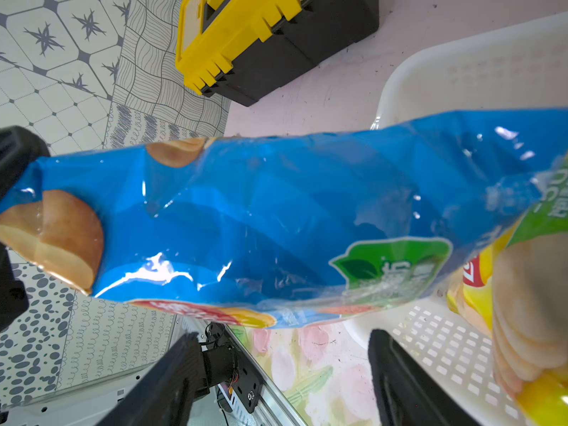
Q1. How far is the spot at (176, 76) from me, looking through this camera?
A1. Approximately 591mm.

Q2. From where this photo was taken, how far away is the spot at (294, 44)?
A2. Approximately 377mm.

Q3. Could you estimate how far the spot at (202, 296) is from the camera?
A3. Approximately 87mm.

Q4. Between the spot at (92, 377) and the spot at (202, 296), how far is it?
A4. Approximately 837mm.

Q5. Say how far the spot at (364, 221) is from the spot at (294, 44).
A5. Approximately 392mm.

